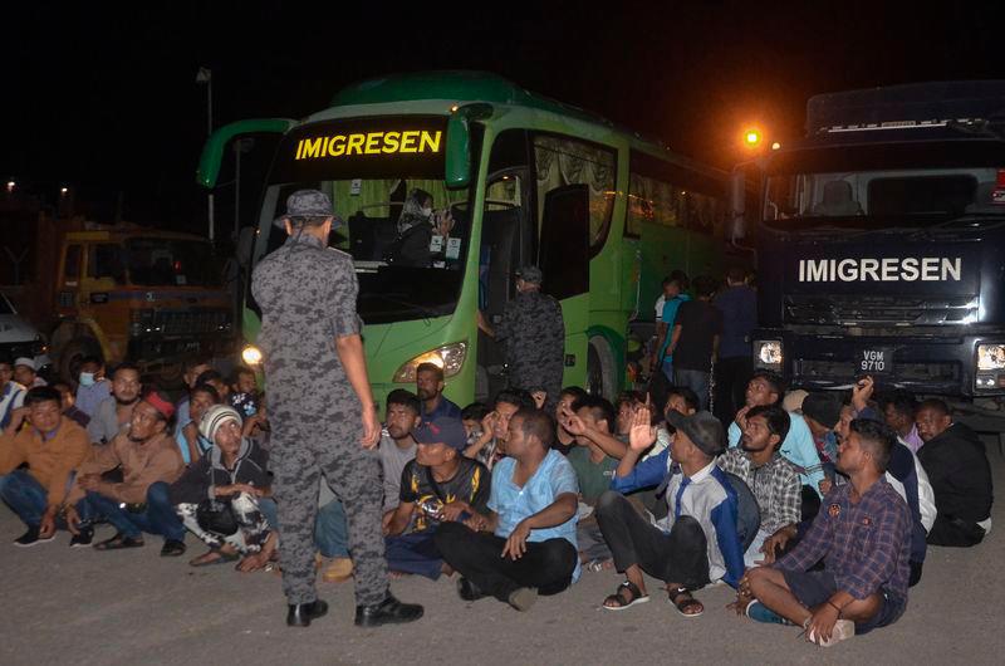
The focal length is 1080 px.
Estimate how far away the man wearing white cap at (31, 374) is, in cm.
970.3
